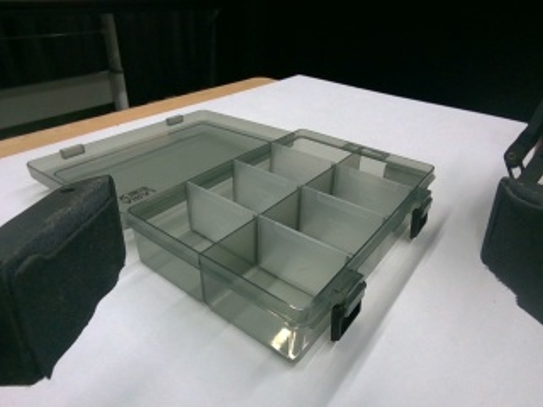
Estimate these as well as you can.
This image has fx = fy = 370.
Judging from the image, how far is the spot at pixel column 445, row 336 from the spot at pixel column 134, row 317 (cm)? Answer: Approximately 17.5 cm.
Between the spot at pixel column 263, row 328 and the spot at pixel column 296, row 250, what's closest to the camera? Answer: I'd say the spot at pixel column 263, row 328.
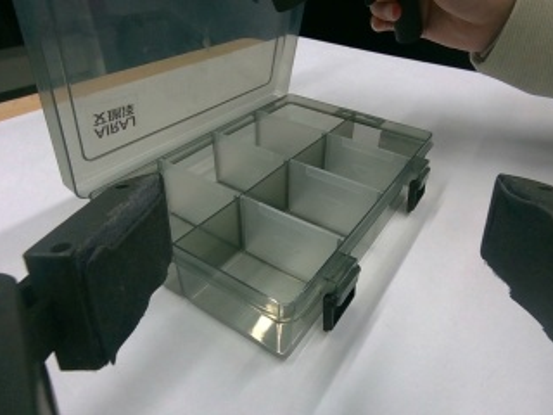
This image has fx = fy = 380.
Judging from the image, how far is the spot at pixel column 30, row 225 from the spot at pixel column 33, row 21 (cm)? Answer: Approximately 13.6 cm.
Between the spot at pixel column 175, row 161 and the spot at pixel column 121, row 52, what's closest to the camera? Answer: I'd say the spot at pixel column 121, row 52.
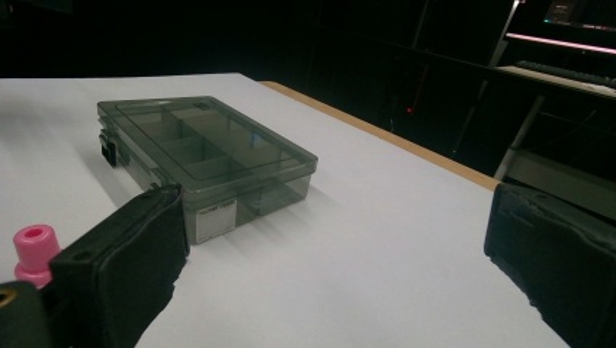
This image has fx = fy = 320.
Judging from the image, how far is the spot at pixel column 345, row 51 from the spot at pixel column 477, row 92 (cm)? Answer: Approximately 74.1 cm.
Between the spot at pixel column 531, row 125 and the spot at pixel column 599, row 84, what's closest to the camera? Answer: I'd say the spot at pixel column 599, row 84.
